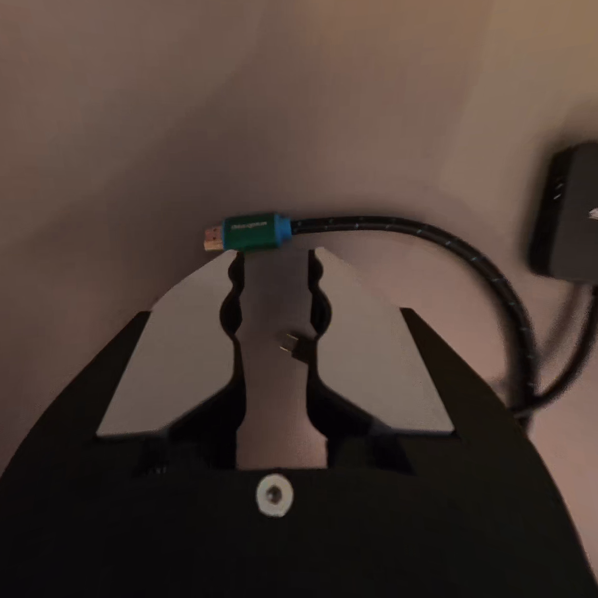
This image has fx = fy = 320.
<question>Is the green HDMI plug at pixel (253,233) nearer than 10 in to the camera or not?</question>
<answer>yes</answer>
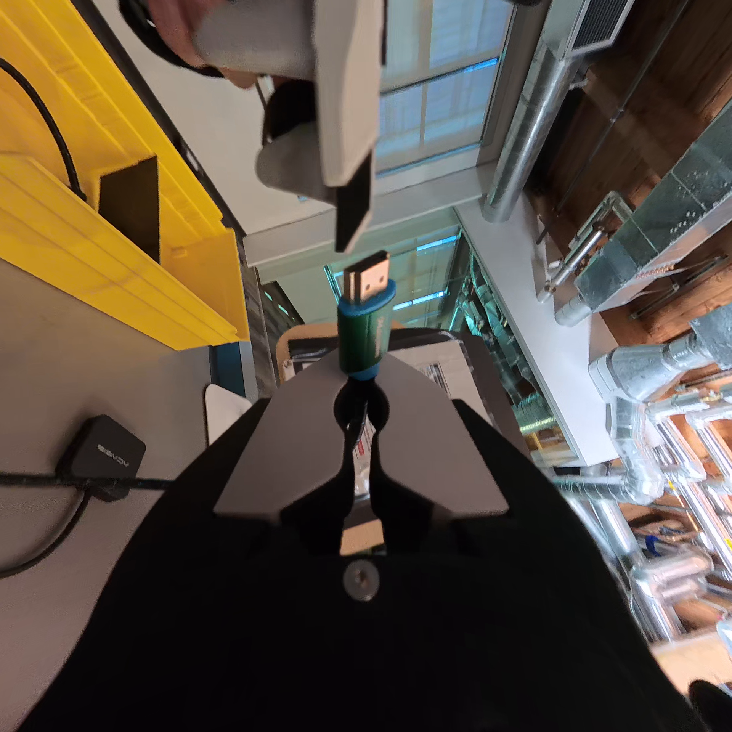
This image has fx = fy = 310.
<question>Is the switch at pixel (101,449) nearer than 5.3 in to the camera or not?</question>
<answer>no</answer>
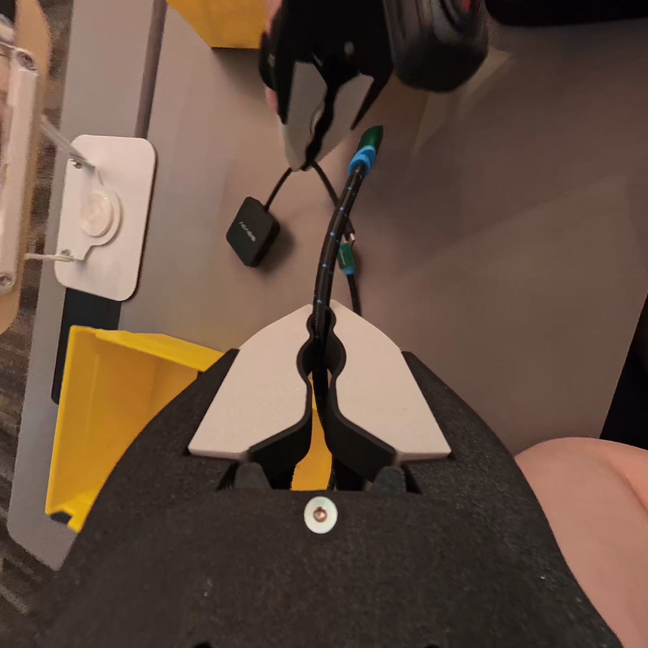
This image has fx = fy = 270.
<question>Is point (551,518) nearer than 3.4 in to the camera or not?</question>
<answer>no</answer>
